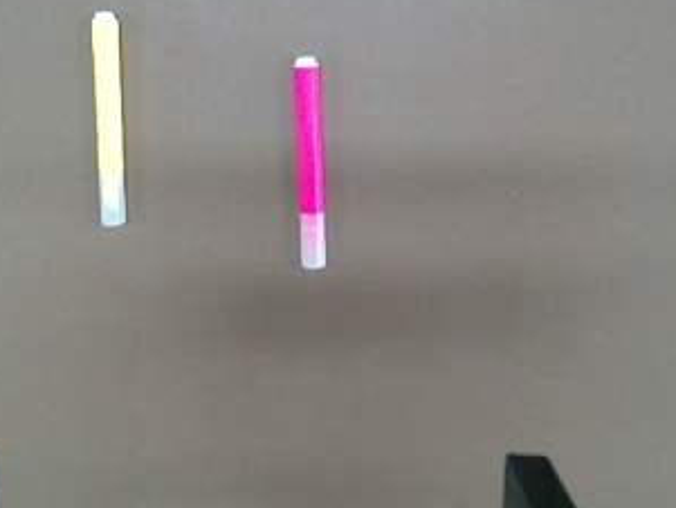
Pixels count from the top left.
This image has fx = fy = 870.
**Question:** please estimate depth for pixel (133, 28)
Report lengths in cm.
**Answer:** roughly 52.2 cm

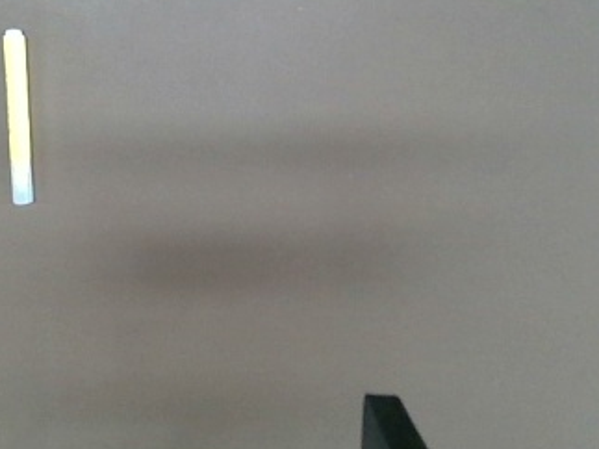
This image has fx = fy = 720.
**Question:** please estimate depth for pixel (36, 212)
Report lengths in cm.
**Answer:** roughly 54.3 cm

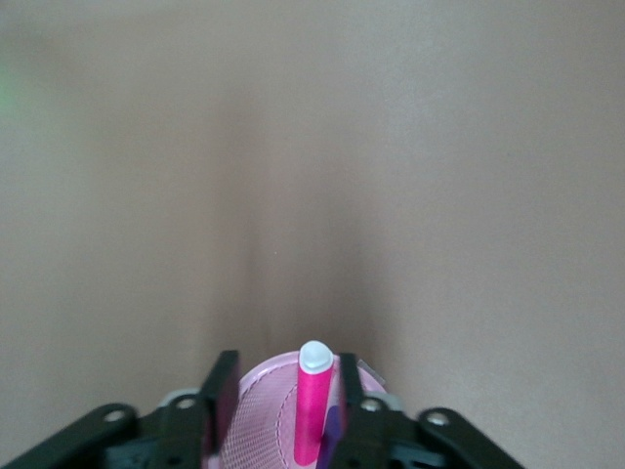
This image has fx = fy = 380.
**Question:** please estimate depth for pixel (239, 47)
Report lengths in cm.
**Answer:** roughly 38.7 cm

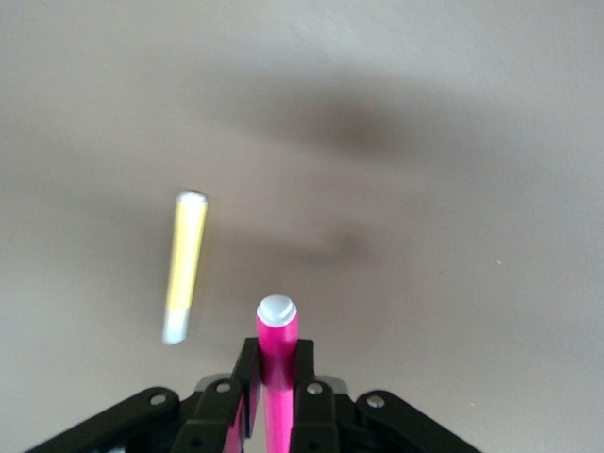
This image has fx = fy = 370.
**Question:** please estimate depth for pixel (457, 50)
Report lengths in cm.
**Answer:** roughly 20.0 cm

